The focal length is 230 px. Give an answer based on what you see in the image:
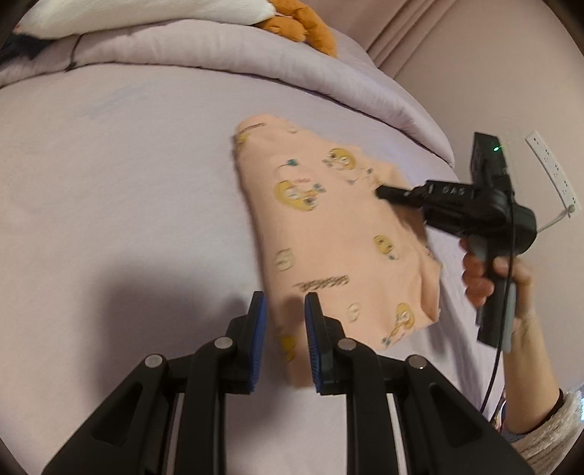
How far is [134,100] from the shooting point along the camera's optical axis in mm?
194

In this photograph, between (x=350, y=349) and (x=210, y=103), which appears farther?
(x=210, y=103)

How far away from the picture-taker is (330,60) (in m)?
0.371

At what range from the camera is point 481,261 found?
0.556 ft

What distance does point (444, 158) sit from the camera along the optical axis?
2.264ft

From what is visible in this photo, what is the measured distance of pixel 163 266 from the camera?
14.2 cm

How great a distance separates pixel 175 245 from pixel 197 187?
5.7 cm

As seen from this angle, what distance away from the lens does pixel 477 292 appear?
169 millimetres

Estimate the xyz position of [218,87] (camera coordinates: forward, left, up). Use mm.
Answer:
(272, 106, 217)

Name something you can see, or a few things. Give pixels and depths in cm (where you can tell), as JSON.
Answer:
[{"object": "peach garment", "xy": [326, 236], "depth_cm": 17.4}, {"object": "lilac bedsheet", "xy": [99, 183]}, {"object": "rolled duvet", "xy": [213, 58], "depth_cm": 27.8}]

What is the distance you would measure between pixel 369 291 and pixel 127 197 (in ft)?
0.676

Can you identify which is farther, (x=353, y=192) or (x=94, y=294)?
(x=353, y=192)

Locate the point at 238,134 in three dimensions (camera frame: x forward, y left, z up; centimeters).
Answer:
(20.8, 5.3, 10.2)

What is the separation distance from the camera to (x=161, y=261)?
143mm

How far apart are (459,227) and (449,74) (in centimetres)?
138.8

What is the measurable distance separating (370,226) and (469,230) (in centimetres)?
10.5

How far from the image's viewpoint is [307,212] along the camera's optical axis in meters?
0.177

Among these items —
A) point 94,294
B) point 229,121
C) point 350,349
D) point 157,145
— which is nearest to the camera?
point 350,349
